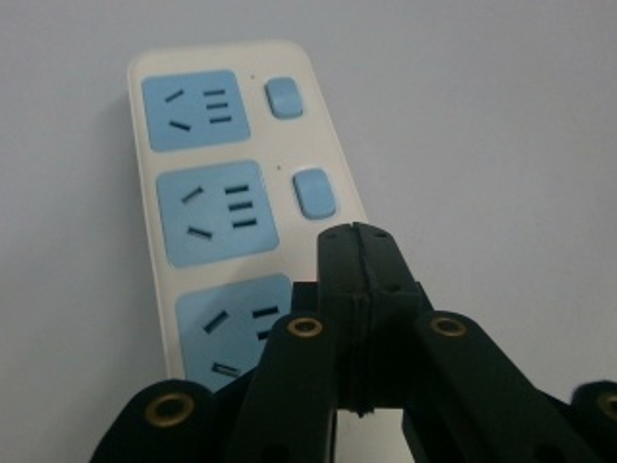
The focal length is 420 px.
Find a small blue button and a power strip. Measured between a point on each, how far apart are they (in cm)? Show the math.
Small blue button: pixel (313, 190), depth ≈ 14.3 cm
Power strip: pixel (247, 186), depth ≈ 14.0 cm
Difference in the image plane ≈ 2.2 cm
Depth difference = 14.3 - 14.0 = 0.3 cm
Straight-line distance = sqrt(difference in the image plane^2 + depth difference^2) = sqrt(2.2^2 + 0.3^2) = 2.2 cm
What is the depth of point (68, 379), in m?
0.135
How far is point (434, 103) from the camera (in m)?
0.208
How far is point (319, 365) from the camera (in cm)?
6.2
